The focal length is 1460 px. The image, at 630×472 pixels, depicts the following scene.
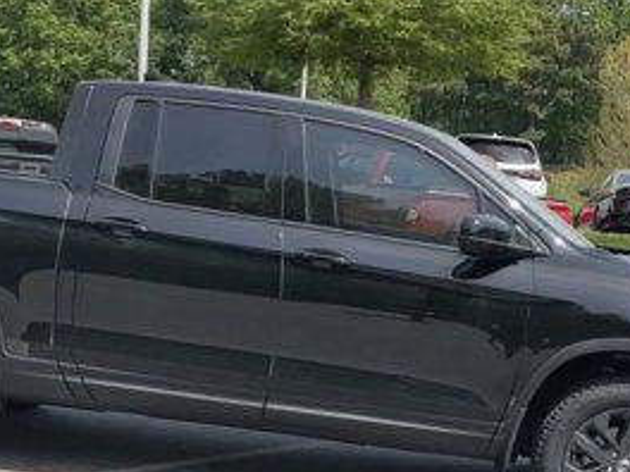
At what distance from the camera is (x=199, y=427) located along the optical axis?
8494mm

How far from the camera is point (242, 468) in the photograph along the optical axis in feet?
24.5

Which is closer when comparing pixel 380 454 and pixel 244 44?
pixel 380 454

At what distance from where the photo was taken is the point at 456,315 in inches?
252

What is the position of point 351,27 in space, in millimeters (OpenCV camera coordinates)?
(708, -4020, 28445)

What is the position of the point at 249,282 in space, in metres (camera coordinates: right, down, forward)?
(-0.29, 0.21, 6.49)

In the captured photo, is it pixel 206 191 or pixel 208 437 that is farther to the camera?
pixel 208 437

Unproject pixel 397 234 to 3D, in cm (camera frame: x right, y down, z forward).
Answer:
(37, 0, 652)

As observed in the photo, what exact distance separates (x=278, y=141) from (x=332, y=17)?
2255 cm

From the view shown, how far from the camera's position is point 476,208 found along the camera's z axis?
6518 millimetres

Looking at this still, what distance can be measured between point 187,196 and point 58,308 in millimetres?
782

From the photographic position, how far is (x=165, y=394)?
6567 millimetres

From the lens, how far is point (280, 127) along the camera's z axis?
6.70 m

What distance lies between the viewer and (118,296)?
6601 mm

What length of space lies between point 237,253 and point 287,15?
73.2 ft

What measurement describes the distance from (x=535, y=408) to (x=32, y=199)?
2.49m

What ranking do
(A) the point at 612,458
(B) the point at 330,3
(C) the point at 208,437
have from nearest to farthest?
(A) the point at 612,458
(C) the point at 208,437
(B) the point at 330,3

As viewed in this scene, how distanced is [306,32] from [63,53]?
120ft

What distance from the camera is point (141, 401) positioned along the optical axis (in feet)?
21.7

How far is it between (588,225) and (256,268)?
78.9ft

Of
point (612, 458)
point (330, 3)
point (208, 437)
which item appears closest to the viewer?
point (612, 458)

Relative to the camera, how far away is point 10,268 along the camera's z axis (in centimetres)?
668

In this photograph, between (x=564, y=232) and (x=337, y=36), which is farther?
(x=337, y=36)
